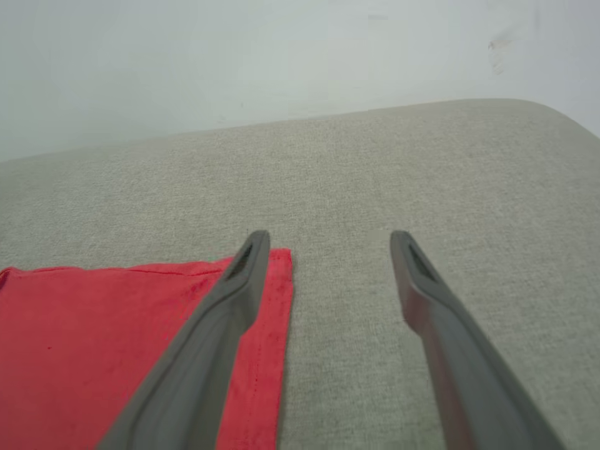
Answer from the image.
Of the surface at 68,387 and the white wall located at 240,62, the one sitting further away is the white wall located at 240,62.
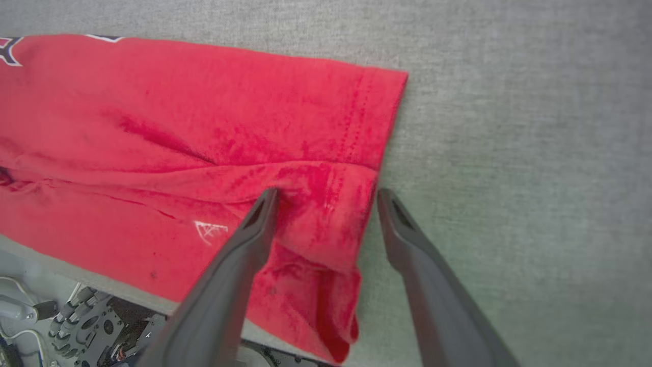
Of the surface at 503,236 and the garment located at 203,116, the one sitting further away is the garment located at 203,116.
